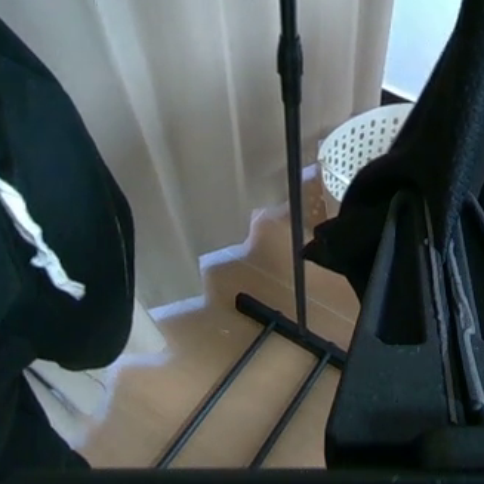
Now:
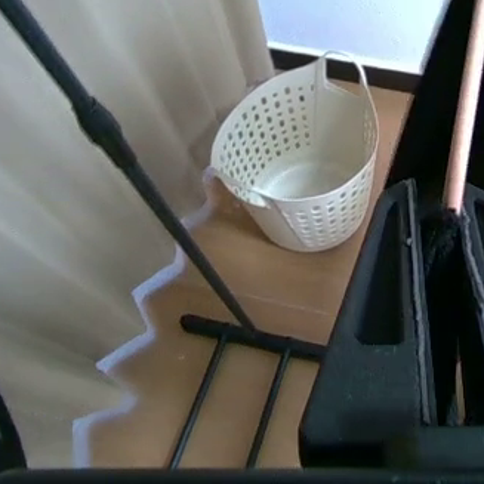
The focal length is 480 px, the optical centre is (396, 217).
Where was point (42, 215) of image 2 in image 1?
[176, 147]
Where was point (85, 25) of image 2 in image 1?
[267, 6]
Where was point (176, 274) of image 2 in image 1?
[241, 256]
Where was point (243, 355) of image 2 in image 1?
[283, 347]
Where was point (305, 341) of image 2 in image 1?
[343, 350]
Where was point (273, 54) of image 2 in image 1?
[384, 95]
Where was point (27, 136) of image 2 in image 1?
[194, 76]
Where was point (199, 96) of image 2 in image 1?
[318, 104]
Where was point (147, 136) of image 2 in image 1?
[271, 119]
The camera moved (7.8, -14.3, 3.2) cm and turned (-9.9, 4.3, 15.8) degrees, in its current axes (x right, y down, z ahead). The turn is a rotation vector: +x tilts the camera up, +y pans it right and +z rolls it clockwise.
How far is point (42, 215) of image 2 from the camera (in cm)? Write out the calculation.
Same point in image 1: (176, 147)
Lens distortion: too large to triangulate
Depth ≈ 77.0 cm
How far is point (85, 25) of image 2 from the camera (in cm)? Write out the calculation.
Same point in image 1: (267, 6)
Lens distortion: too large to triangulate
Depth ≈ 76.7 cm
